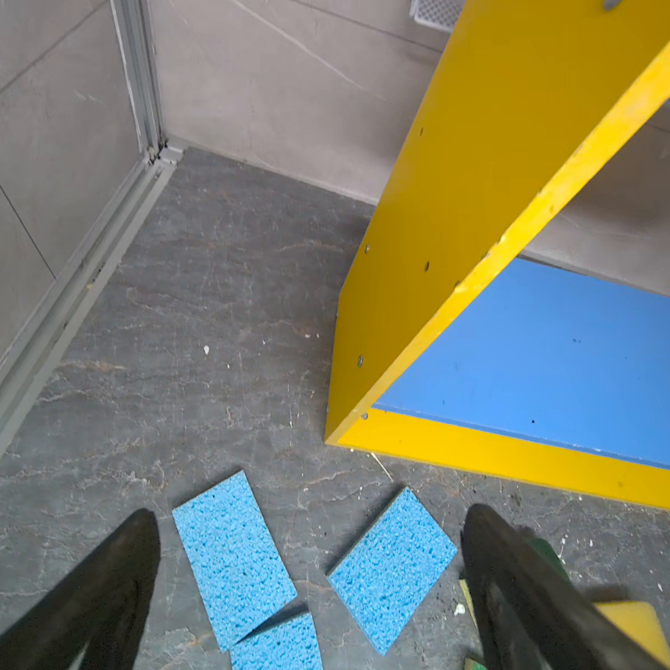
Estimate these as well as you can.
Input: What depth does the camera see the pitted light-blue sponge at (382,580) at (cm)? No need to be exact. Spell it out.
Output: thirty-seven centimetres
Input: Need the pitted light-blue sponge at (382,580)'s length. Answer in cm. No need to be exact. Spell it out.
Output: twelve centimetres
